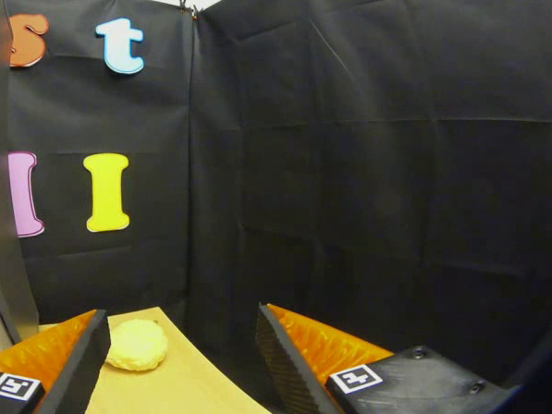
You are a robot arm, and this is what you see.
Seen from the camera, which is farther off, the point at (x=338, y=126) or the point at (x=251, y=176)?
=> The point at (x=251, y=176), I'd say.
Find the depth of the point at (x=313, y=9). Give it in cm.
=> Its depth is about 70.1 cm.
From the camera, how far is the point at (x=39, y=373) in cm?
=> 6.4 cm.
Depth estimate for the point at (x=194, y=113), please. Give it in cm.
=> I'd estimate 106.9 cm.
How much distance separates the camera from the point at (x=157, y=249) in cm?
=> Roughly 103.9 cm.
Kindly provide the distance between the point at (x=251, y=176) and the point at (x=39, y=373). Give it in cm.
=> It comes to 89.6 cm.
How far apart, point to point, are the point at (x=194, y=113) and the point at (x=338, y=126) in cm?
=> About 60.9 cm, straight-line.
